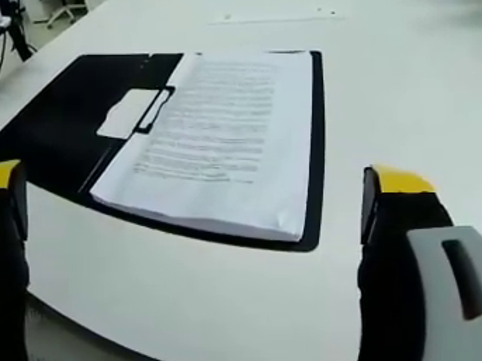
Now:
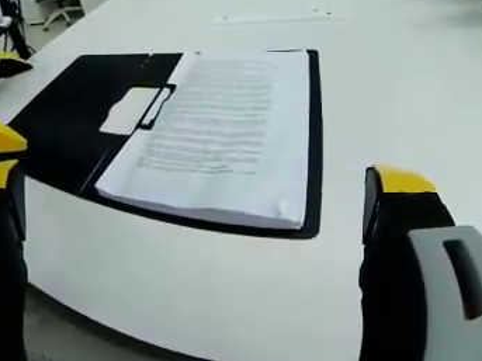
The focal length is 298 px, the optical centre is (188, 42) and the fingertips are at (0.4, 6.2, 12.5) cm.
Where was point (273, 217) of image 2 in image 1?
[271, 228]
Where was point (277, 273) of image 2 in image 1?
[273, 285]
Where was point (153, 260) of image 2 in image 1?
[148, 269]
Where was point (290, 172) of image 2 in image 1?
[289, 180]
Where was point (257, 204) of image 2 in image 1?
[255, 214]
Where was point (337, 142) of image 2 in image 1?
[340, 146]
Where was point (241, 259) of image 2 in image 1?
[236, 270]
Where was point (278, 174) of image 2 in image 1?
[278, 183]
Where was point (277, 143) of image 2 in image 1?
[277, 150]
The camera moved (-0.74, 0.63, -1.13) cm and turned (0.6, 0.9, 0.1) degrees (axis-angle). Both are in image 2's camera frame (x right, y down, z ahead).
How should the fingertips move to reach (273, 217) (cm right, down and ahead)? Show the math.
In image 1: (271, 228)
Lens distortion: too large to triangulate
Depth by eye ≈ 21.3 cm
Right of the camera ≈ 7.2 cm
Down from the camera ≈ 14.8 cm
From the fingertips = (right, down, depth) - fingertips = (7.2, 14.8, 21.3) - (0.4, 6.2, 12.5) = (6.8, 8.6, 8.8) cm
If I closed now, would that point be between the fingertips? no
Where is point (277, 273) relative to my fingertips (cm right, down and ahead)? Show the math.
In image 1: (273, 285)
Lens distortion: too large to triangulate
Depth by eye ≈ 17.5 cm
Right of the camera ≈ 7.1 cm
Down from the camera ≈ 18.3 cm
From the fingertips = (right, down, depth) - fingertips = (7.1, 18.3, 17.5) - (0.4, 6.2, 12.5) = (6.7, 12.1, 5.0) cm
If I closed now, would that point be between the fingertips? no
